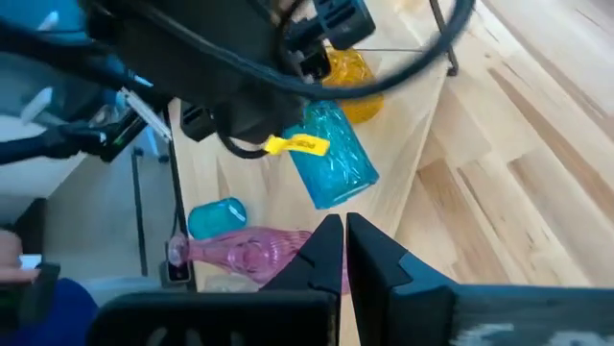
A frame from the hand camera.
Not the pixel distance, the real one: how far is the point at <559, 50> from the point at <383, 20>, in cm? approx 23.7 cm
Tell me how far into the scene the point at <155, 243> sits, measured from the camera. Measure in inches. Its depth is about 84.7 in.
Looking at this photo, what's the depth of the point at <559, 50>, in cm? Roughly 34.3 cm.
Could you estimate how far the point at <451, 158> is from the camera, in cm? Close to 38.2 cm.
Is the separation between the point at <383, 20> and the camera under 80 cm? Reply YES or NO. YES
